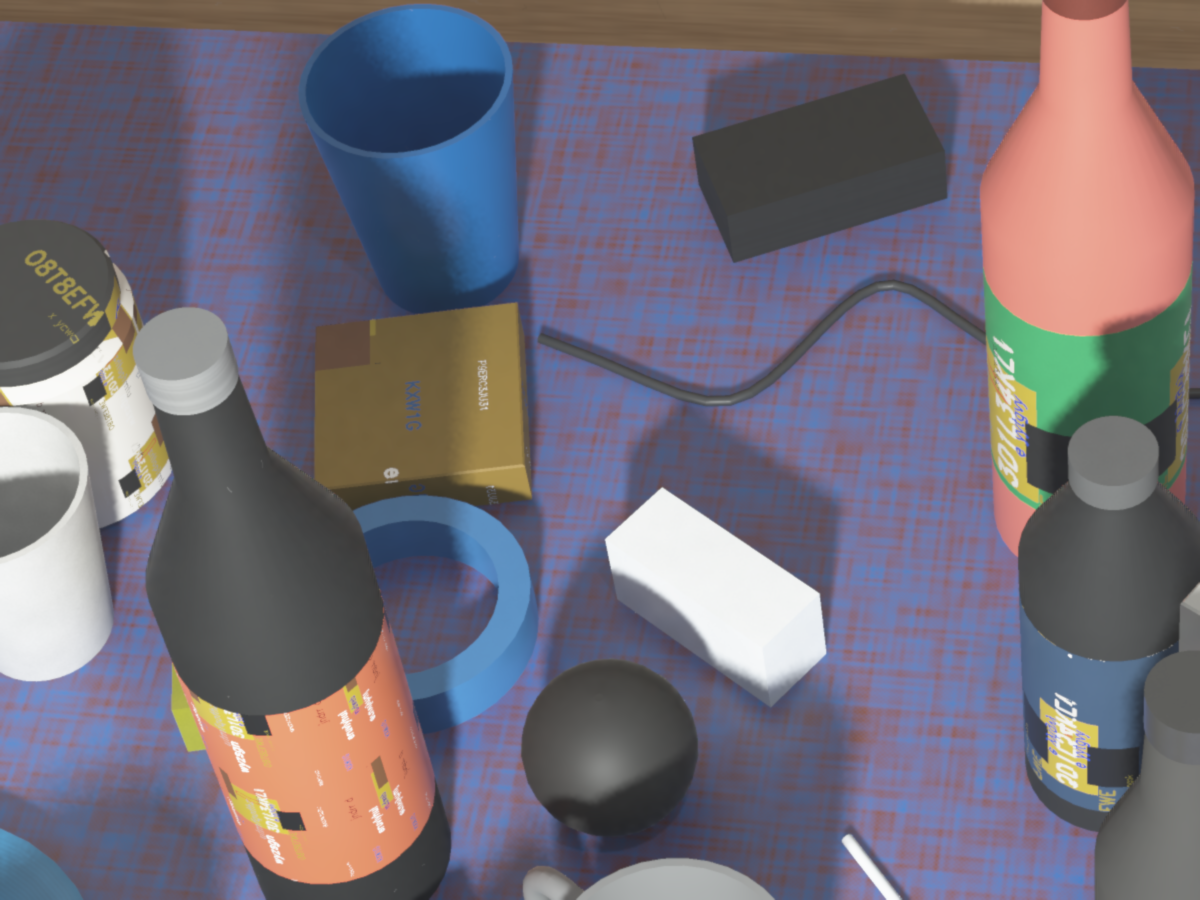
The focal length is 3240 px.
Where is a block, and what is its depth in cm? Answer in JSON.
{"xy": [717, 596], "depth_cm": 124.7}
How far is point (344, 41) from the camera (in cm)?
136.6
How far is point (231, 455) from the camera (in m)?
1.03
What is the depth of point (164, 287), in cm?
144.0
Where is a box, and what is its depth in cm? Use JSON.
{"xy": [424, 407], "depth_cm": 134.7}
